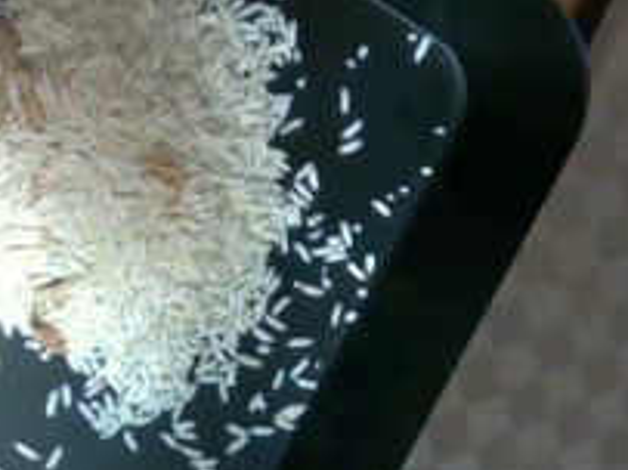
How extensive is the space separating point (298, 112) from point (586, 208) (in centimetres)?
8.9

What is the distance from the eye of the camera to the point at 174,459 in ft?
0.845

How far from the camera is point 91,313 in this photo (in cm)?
24.6

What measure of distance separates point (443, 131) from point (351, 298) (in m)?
0.050

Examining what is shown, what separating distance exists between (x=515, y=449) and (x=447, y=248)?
0.225ft

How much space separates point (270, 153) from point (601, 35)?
0.321 ft

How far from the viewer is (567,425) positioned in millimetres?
298

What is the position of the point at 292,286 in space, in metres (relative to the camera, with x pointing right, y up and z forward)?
(-0.006, -0.014, 0.264)

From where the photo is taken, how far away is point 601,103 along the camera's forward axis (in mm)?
288

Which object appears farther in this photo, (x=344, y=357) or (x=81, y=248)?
(x=344, y=357)

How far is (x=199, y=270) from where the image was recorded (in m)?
0.254

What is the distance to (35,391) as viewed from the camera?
243 millimetres

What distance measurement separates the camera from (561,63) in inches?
9.82

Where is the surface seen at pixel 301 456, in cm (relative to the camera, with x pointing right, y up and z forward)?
(-0.4, -6.0, 26.8)

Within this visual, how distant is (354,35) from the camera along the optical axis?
262 millimetres

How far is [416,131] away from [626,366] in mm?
98

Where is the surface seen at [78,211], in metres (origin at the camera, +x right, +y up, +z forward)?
(-0.057, 0.005, 0.242)

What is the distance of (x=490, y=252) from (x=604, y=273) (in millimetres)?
54

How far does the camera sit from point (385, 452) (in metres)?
0.257
